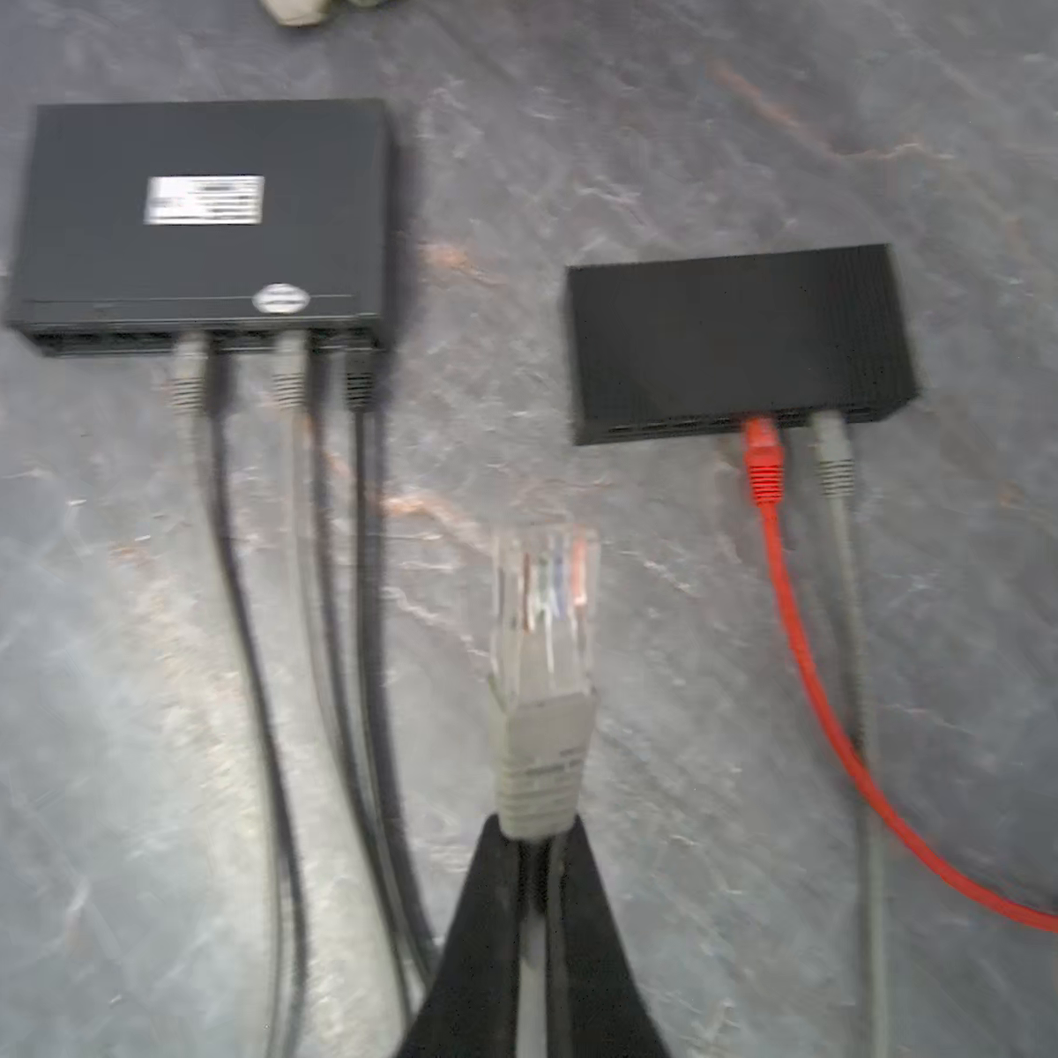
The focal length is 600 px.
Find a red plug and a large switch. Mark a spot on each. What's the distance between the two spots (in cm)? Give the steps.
Red plug: pixel (762, 468), depth ≈ 24.6 cm
Large switch: pixel (202, 219), depth ≈ 25.6 cm
Offset across the image ≈ 25.8 cm
Depth offset = 25.6 - 24.6 = 1.0 cm
Straight-line distance = √(offset across the image² + depth offset²) = √(25.8² + 1.0²) = 25.8 cm
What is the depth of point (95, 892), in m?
0.230
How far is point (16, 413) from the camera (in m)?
0.265
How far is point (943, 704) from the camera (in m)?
0.246
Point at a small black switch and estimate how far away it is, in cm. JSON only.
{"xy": [738, 338], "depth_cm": 24.7}
